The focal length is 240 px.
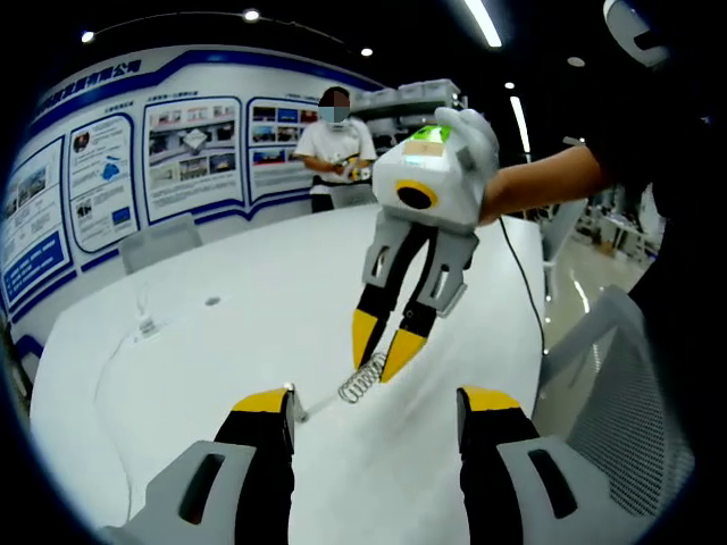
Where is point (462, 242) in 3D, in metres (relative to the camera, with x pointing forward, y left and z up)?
(0.166, -0.067, 0.026)

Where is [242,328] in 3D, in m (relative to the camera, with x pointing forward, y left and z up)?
(0.378, 0.227, -0.089)

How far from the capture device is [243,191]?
1979 mm

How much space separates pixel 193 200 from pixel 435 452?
7.521 ft

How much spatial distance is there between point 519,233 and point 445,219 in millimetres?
1120

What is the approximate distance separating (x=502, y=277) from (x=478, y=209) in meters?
0.50

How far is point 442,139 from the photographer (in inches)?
4.84

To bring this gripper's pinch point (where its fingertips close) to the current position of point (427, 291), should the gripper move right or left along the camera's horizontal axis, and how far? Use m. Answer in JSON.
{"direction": "right", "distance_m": 0.037}

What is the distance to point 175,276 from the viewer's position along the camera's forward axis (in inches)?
22.82

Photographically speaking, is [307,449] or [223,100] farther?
[223,100]

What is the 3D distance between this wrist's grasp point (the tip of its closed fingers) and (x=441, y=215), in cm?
11.4

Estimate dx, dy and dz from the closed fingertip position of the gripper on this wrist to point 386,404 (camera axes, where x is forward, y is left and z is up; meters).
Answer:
(0.139, -0.016, -0.090)

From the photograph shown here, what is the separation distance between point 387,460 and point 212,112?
2487 mm

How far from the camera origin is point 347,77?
7.751ft

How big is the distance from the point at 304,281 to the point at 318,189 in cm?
118.6

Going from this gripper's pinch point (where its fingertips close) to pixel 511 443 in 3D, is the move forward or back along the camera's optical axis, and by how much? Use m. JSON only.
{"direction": "back", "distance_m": 0.063}

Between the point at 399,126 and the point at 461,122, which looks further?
the point at 399,126

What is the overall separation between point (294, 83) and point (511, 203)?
2832 millimetres

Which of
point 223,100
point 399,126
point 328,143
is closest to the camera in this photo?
point 328,143

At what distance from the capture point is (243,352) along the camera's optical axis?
324 millimetres

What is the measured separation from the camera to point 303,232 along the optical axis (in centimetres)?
95.8

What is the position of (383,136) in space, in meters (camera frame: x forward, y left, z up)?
(2.230, -0.136, 1.494)

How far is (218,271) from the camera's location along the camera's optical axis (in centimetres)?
60.5

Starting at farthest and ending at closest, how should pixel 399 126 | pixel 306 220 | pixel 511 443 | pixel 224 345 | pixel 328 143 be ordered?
pixel 399 126
pixel 328 143
pixel 306 220
pixel 224 345
pixel 511 443

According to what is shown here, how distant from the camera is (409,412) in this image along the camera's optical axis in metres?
0.24

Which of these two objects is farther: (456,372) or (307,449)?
(456,372)

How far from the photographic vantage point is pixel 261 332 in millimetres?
373
